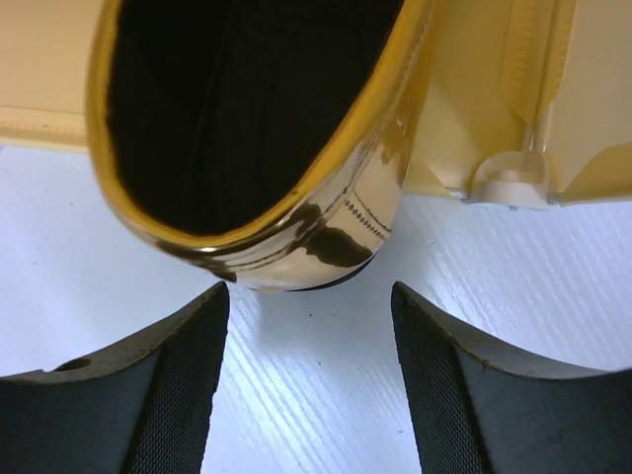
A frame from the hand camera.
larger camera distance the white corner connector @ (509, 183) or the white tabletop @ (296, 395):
the white tabletop
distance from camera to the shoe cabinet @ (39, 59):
17.5 cm
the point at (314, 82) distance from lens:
14.8 cm
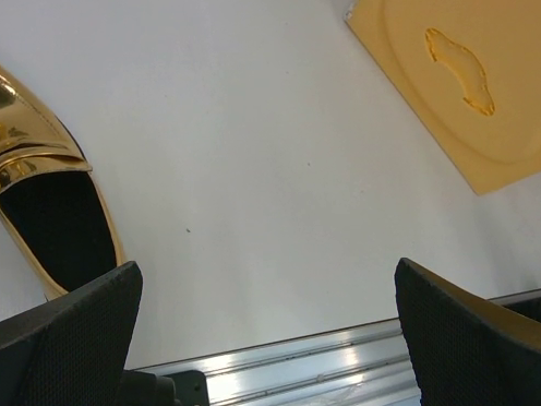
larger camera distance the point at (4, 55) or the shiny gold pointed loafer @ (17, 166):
the point at (4, 55)
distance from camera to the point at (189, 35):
54.4 cm
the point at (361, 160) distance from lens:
59.2 cm
